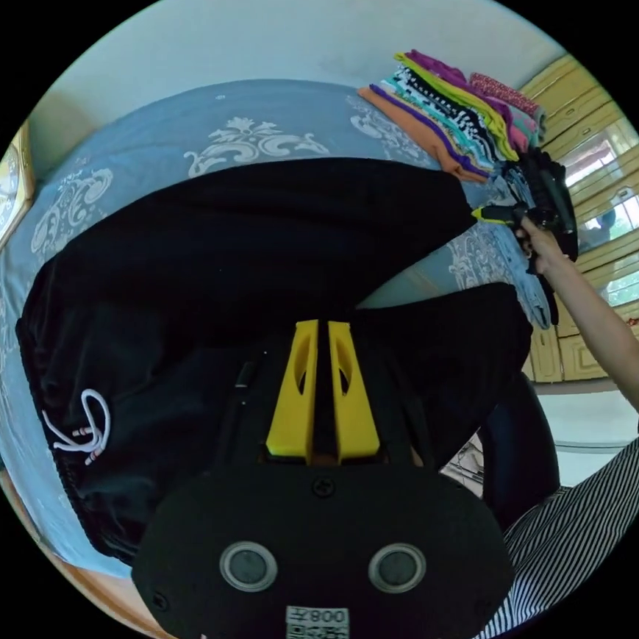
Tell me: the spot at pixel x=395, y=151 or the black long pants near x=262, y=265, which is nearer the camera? the black long pants near x=262, y=265
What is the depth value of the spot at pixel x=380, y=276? about 49.2 cm
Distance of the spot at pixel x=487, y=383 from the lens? about 51.1 cm
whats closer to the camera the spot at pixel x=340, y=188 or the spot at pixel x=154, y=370 the spot at pixel x=154, y=370
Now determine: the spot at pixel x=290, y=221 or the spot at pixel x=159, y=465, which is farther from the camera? the spot at pixel x=290, y=221
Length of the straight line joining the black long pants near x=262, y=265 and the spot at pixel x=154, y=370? about 28.9 cm
